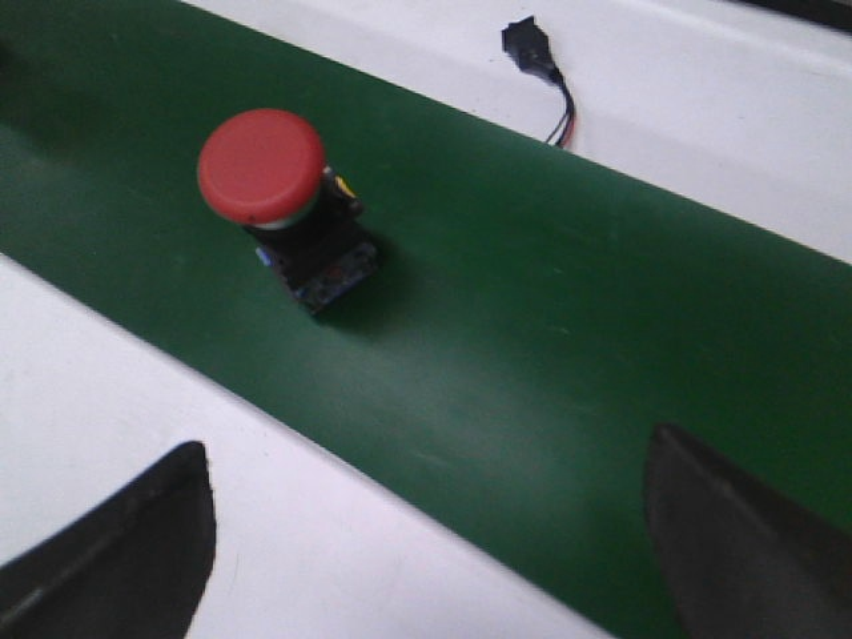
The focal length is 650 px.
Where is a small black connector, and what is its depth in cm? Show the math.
Location: (525, 40)
Endpoints: (515, 61), (549, 48)
Apparent size = sqrt((549 - 515)**2 + (61 - 48)**2) = 36 px
Real size ~ 1.9 cm
Depth = focal length * real size / apparent size = 650 * 1.9 / 36 = 34.3 cm
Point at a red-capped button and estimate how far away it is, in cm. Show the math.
Location: (261, 163)
Endpoints: (199, 167), (324, 167)
Apparent size = 324 - 199 = 125 px
Real size ~ 3.5 cm
Depth = focal length * real size / apparent size = 650 * 3.5 / 125 = 18.2 cm
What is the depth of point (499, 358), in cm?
23.5
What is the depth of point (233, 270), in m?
0.261
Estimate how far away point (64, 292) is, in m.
0.267
